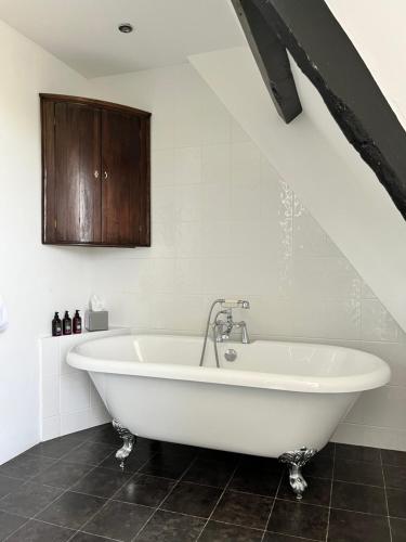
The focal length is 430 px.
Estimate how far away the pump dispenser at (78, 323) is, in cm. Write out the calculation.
Opposite edges: (77, 309), (77, 334)
Physical size ≈ 17.5 cm
Size in pixels = 334 - 309 = 25 px
Depth = focal length × physical size / size in pixels = 430 × 17.5 / 25 = 301.0 cm
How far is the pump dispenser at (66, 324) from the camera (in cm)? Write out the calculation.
Opposite edges: (66, 310), (67, 335)
Physical size ≈ 17.3 cm
Size in pixels = √((67 - 66)² + (335 - 310)²) = 25 px
Depth = focal length × physical size / size in pixels = 430 × 17.3 / 25 = 297.6 cm
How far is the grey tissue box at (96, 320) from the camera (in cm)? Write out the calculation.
Opposite edges: (84, 320), (108, 320)
Physical size ≈ 17.4 cm
Size in pixels = 108 - 84 = 24 px
Depth = focal length × physical size / size in pixels = 430 × 17.4 / 24 = 311.7 cm
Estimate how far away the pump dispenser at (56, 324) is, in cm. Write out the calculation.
Opposite edges: (56, 311), (56, 336)
Physical size ≈ 16.9 cm
Size in pixels = 336 - 311 = 25 px
Depth = focal length × physical size / size in pixels = 430 × 16.9 / 25 = 290.7 cm
